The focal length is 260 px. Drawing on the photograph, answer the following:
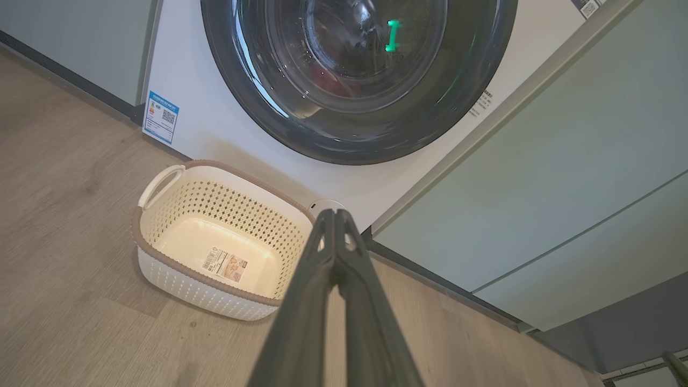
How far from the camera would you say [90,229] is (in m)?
0.47

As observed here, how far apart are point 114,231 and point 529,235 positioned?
956 mm

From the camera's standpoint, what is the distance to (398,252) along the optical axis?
2.605ft

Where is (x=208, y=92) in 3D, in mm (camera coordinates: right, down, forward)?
(-283, -195, 549)

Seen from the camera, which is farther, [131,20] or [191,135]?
[191,135]

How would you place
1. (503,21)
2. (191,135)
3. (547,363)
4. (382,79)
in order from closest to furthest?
1. (503,21)
2. (382,79)
3. (191,135)
4. (547,363)

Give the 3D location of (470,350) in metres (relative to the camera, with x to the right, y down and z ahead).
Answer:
(0.403, 0.525, 0.818)

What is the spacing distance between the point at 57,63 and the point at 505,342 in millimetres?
1560

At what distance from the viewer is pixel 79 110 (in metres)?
0.62

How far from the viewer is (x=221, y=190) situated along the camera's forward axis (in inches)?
22.38

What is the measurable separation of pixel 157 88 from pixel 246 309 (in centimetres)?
49.8

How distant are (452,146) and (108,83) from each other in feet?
2.52

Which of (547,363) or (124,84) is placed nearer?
(124,84)

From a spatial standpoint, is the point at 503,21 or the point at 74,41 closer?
the point at 503,21

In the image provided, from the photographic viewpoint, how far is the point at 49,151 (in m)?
0.52

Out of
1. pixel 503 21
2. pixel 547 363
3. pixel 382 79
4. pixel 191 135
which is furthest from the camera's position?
pixel 547 363

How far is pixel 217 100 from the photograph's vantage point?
0.56m

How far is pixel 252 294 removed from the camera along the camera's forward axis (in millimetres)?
397

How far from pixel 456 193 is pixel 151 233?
64.4 cm

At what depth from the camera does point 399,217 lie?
0.70 metres

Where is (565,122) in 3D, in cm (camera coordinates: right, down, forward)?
(43.6, -12.3, 50.2)

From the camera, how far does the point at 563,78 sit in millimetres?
455

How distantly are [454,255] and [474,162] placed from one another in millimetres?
326
